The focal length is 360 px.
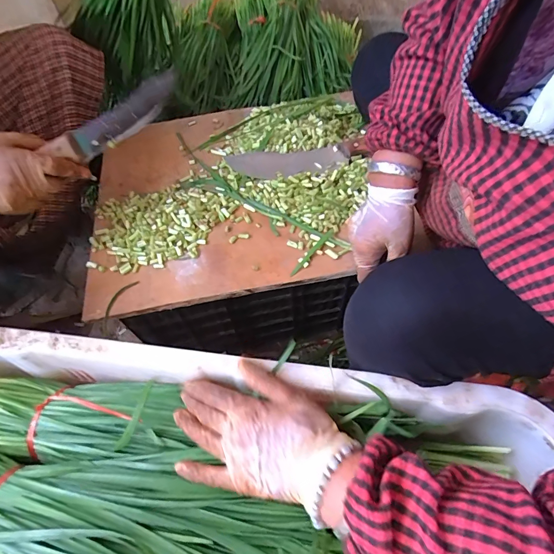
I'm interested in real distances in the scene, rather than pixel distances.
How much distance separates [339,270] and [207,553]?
35.4 cm

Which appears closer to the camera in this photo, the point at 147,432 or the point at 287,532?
the point at 287,532

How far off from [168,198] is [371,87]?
43.4cm

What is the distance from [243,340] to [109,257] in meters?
0.29

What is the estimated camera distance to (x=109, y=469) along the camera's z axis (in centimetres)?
36.6

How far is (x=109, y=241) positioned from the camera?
554 millimetres

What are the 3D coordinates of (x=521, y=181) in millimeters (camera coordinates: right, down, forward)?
(152, -60, 226)

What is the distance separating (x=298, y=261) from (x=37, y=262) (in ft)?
1.76

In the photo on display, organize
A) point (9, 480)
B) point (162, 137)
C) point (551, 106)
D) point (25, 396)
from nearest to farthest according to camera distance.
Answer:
point (551, 106) < point (9, 480) < point (25, 396) < point (162, 137)

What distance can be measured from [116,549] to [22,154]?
0.45 metres

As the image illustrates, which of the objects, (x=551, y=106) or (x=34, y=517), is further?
(x=34, y=517)

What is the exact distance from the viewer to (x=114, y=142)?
0.49 m

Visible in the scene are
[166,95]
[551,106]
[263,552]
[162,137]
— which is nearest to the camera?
[551,106]

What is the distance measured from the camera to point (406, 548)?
0.789ft

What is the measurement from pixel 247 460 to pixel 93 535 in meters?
0.15

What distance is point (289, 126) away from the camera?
0.65 meters

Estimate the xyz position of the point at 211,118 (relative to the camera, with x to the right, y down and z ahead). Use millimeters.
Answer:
(-130, -316, 722)

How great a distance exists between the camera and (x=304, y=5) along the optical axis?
100.0 cm

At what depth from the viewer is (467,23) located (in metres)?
0.27

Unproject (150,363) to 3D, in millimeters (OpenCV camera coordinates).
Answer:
(-136, 93, 392)

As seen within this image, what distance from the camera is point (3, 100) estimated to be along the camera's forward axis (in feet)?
2.02

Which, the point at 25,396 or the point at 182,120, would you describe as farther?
the point at 182,120

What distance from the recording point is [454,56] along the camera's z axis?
30.0 cm
